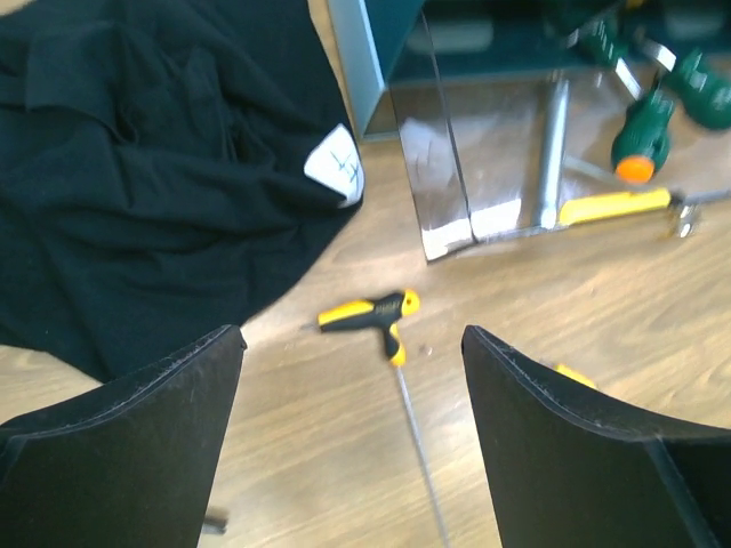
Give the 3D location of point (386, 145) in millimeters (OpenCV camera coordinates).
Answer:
(15, -111, 370)

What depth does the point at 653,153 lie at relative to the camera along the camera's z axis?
28.2 centimetres

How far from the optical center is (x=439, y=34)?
295mm

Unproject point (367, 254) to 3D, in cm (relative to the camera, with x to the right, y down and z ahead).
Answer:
(-0.1, -2.0, 35.4)

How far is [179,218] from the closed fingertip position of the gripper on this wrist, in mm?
156

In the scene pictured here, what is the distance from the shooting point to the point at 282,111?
0.306 m

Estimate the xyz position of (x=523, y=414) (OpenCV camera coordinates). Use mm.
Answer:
(32, 28, 92)

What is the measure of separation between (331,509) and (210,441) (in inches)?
9.17

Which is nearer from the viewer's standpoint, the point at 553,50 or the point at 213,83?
the point at 213,83

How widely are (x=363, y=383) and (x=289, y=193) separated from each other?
15.2 centimetres

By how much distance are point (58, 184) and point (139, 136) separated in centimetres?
5.4

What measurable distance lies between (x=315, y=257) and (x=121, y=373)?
0.480 ft

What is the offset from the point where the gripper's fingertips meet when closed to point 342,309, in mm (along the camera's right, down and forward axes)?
(-13, 4, 180)

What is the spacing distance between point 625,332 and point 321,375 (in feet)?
0.892

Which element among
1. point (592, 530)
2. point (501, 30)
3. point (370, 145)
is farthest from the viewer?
point (370, 145)

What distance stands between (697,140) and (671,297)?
0.469ft

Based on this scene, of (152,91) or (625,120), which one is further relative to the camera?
(625,120)

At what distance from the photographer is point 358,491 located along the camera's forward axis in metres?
0.326

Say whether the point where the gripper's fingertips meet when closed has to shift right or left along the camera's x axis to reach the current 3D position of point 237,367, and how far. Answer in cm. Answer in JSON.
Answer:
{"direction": "left", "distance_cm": 3.7}

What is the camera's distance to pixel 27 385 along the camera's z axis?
29.0 centimetres

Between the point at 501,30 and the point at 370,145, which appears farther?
the point at 370,145

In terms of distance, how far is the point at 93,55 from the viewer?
256mm

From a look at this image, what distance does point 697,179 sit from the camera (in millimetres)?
341

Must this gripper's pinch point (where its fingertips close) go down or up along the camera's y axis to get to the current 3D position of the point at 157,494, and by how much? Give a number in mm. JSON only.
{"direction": "down", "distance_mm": 26}

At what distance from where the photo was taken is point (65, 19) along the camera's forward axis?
0.315 meters

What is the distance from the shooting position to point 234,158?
28.8 cm

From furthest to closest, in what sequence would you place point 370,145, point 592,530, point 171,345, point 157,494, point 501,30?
point 370,145
point 501,30
point 171,345
point 157,494
point 592,530
